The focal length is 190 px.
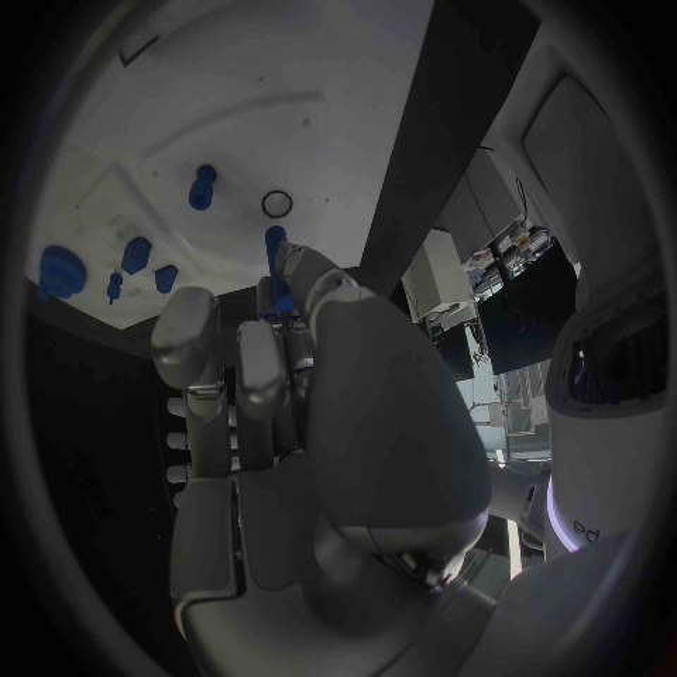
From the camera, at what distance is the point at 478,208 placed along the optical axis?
26.24 inches

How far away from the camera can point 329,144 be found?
9.4 cm

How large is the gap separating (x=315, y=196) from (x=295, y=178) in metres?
0.022

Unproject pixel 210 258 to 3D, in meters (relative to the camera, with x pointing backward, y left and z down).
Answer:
(-0.148, 0.113, -0.058)

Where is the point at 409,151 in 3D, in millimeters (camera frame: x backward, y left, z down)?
(-107, -56, -109)

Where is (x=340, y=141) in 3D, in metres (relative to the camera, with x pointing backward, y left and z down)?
(-0.094, -0.004, -0.097)

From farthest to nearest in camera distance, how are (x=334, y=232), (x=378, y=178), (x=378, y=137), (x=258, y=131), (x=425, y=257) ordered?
(x=425, y=257)
(x=334, y=232)
(x=378, y=178)
(x=378, y=137)
(x=258, y=131)

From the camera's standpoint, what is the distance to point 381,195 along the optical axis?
143mm

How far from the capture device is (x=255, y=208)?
0.388 ft

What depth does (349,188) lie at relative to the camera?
0.421 ft

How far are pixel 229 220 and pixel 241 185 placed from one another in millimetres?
29

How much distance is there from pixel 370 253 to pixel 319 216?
3.56 inches

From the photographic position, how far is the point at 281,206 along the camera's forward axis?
124mm

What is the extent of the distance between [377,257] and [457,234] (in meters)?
0.931

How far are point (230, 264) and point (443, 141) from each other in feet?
0.664

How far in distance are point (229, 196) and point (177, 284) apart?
0.114m

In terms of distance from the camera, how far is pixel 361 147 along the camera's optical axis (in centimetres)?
10.0

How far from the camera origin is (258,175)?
97 mm

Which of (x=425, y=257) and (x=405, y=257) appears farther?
(x=425, y=257)

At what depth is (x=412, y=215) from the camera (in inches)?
6.68

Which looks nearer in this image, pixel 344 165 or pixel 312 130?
pixel 312 130

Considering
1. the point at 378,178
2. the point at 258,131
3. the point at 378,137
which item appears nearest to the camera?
the point at 258,131

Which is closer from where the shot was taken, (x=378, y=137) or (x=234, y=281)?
(x=378, y=137)
